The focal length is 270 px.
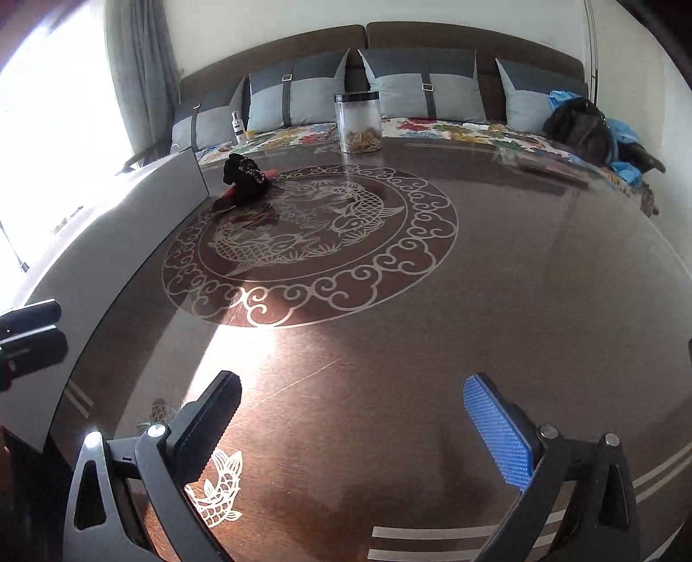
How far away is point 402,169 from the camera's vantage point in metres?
0.360

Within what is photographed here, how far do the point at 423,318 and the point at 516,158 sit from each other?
0.420m

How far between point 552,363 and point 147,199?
1.527 feet

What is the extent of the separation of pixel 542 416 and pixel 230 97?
173.9 cm

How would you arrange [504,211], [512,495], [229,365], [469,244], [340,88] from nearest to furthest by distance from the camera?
[512,495] < [229,365] < [469,244] < [504,211] < [340,88]

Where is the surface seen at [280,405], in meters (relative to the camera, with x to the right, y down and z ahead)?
(-0.041, 0.064, 0.144)

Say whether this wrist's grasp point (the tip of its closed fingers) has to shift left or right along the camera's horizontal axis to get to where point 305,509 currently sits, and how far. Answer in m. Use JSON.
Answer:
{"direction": "left", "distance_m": 0.024}

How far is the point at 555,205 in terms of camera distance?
0.887 ft

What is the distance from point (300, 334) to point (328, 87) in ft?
4.227

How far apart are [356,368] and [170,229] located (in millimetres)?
351

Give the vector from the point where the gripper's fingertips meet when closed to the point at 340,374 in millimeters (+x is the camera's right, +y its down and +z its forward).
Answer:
(-8, 10, 26)

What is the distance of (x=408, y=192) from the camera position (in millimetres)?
305

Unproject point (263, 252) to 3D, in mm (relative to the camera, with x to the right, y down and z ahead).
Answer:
(-86, -43, 249)

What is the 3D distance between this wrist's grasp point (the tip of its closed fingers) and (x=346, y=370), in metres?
0.028

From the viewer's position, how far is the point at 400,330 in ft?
0.563

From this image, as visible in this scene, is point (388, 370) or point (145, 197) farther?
point (145, 197)

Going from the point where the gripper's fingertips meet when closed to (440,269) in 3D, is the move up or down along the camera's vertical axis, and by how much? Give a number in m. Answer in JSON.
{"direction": "up", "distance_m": 0.058}

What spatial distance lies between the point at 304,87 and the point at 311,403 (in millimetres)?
1355

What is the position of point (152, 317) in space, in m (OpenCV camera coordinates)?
(-0.193, 0.020, 0.207)

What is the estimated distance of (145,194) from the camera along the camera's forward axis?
260 mm

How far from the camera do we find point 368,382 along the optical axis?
14.9cm

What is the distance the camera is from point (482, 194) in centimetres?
29.1

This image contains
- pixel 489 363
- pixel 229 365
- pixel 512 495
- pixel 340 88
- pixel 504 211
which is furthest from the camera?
pixel 340 88

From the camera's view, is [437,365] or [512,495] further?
[437,365]

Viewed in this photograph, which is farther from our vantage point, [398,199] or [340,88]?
[340,88]

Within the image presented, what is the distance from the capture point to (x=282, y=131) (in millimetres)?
1053

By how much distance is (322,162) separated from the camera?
0.420 metres
